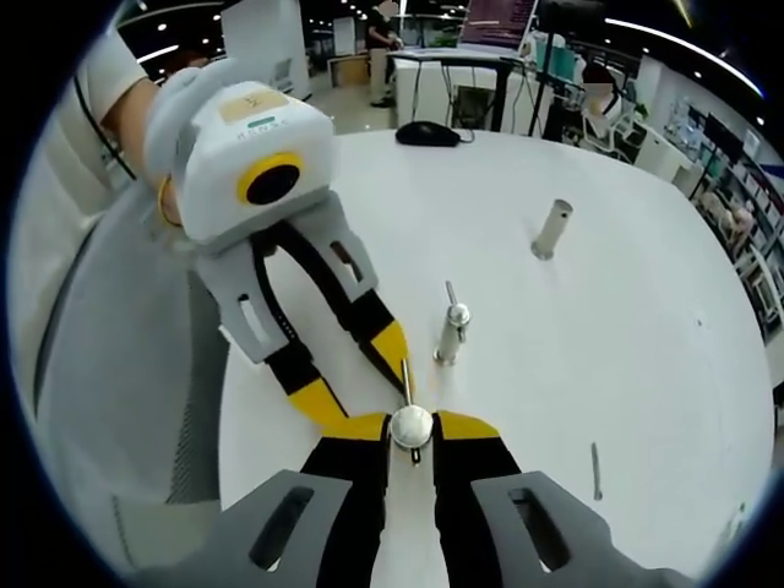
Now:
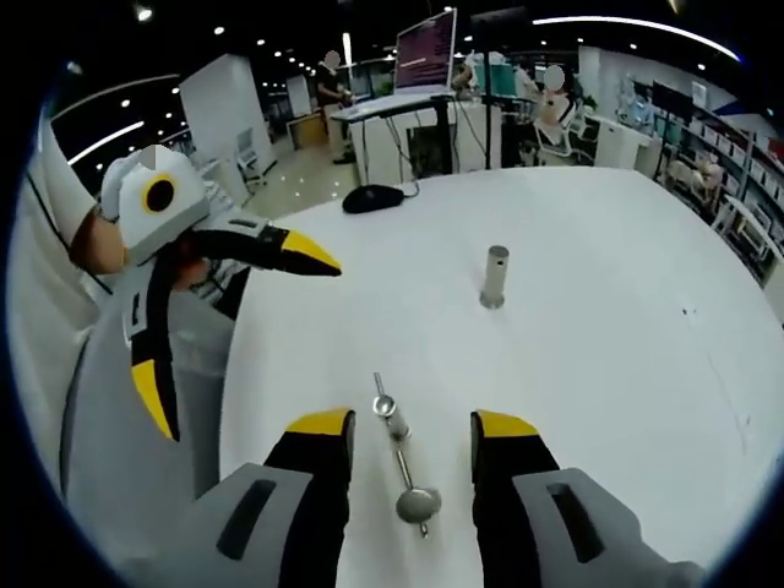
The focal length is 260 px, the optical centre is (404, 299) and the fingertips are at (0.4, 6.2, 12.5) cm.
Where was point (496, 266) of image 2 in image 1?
[558, 218]
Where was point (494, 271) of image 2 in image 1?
[554, 222]
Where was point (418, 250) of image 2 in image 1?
[472, 190]
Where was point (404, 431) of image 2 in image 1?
[452, 356]
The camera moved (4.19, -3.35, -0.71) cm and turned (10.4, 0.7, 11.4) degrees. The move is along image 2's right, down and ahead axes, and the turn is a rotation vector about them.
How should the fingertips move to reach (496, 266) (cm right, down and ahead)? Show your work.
In image 1: (558, 218)
Lens distortion: too large to triangulate
Estimated depth ≈ 22.2 cm
Right of the camera ≈ 8.2 cm
Down from the camera ≈ -2.9 cm
From the fingertips = (right, down, depth) - fingertips = (8.2, -2.9, 22.2) - (0.4, 6.2, 12.5) = (7.8, -9.1, 9.7) cm
Between the fingers? no
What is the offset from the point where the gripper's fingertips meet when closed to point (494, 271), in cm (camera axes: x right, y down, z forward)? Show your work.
In image 1: (554, 222)
Lens distortion: too large to triangulate
Estimated depth ≈ 22.6 cm
Right of the camera ≈ 8.1 cm
Down from the camera ≈ -2.6 cm
From the fingertips = (right, down, depth) - fingertips = (8.1, -2.6, 22.6) - (0.4, 6.2, 12.5) = (7.7, -8.8, 10.1) cm
Between the fingers? no
